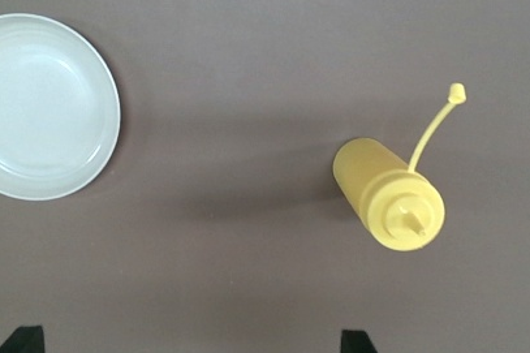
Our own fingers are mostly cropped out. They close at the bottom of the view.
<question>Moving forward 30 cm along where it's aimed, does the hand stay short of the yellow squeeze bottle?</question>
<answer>no</answer>
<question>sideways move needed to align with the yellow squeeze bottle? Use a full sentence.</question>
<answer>I need to move sideways to line up with the yellow squeeze bottle, and the move is 14.5 cm to the right.</answer>
